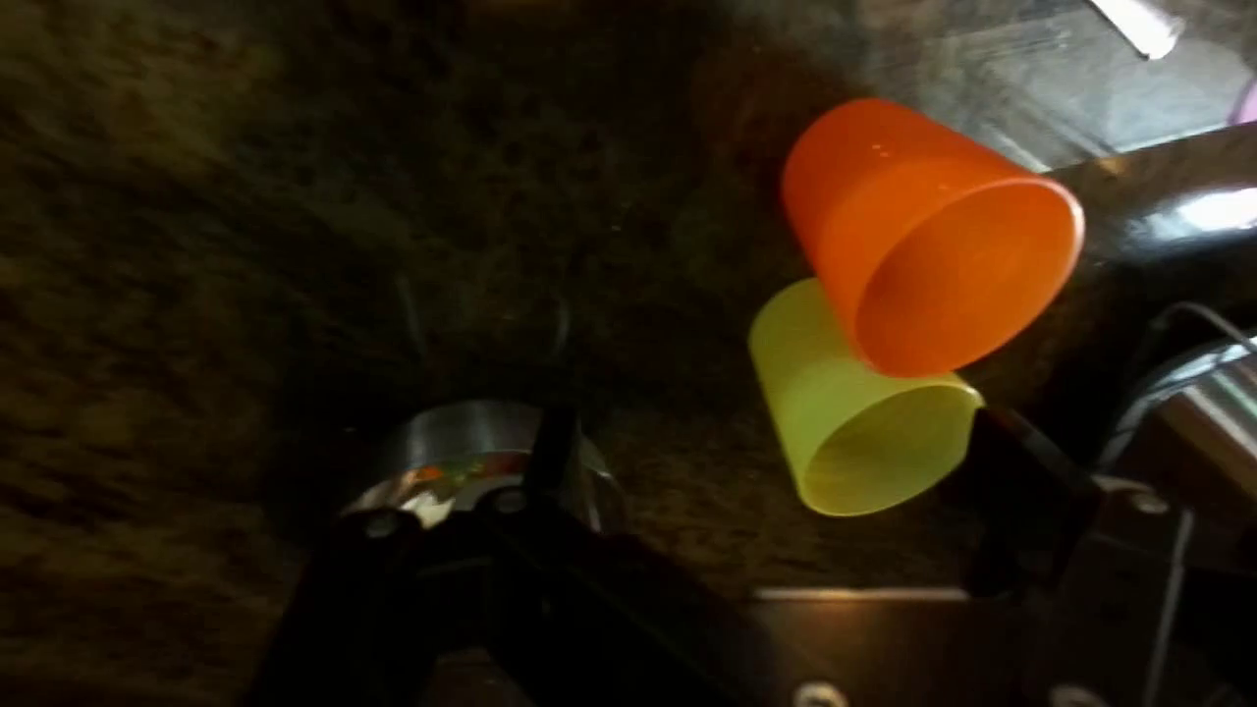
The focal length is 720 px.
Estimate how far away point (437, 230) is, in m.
0.262
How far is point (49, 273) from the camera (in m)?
0.238
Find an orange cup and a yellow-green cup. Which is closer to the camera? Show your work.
Orange cup: pixel (940, 234), depth ≈ 27.0 cm
Yellow-green cup: pixel (875, 428), depth ≈ 31.2 cm
Compare the depths: 27.0 < 31.2
Closer: orange cup
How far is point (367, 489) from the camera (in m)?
0.268
